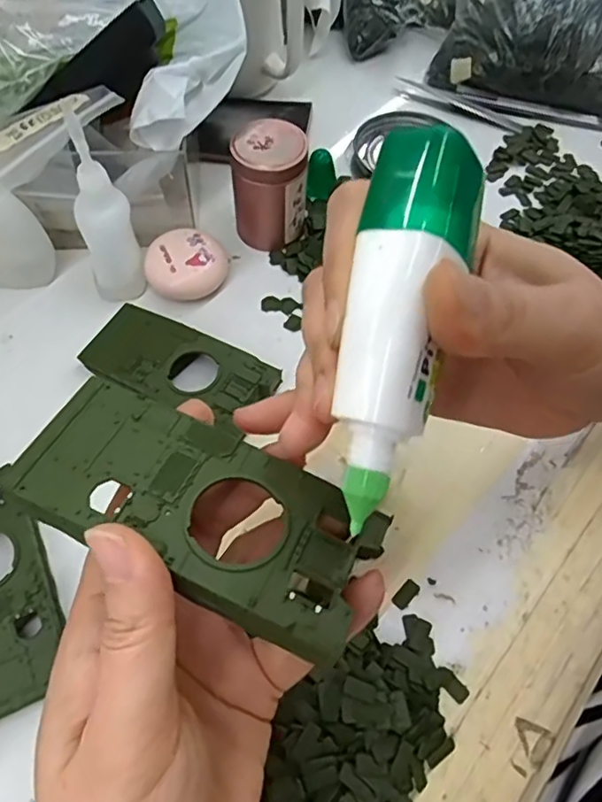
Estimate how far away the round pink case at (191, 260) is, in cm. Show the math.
Opposite edges: (144, 264), (229, 264)
Physical span ≈ 5.2 cm
Apparent span = 229 - 144 = 85 px
Focal length ≈ 580 px
Depth = focal length × physical span / apparent span = 580 × 5.2 / 85 = 35.5 cm
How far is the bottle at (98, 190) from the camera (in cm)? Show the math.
Opposite edges: (68, 101), (116, 302)
Physical span ≈ 11.2 cm
Apparent span = √((116 - 68)² + (302 - 101)²) = 207 px
Depth = focal length × physical span / apparent span = 580 × 11.2 / 207 = 31.4 cm
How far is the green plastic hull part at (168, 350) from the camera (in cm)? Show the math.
Opposite edges: (105, 324), (270, 396)
Physical span ≈ 9.7 cm
Apparent span = √((270 - 105)² + (396 - 324)²) = 180 px
Depth = focal length × physical span / apparent span = 580 × 9.7 / 180 = 31.3 cm
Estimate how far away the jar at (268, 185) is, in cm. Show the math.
Opposite edges: (268, 118), (268, 252)
Physical span ≈ 8.3 cm
Apparent span = 252 - 118 = 134 px
Depth = focal length × physical span / apparent span = 580 × 8.3 / 134 = 35.9 cm
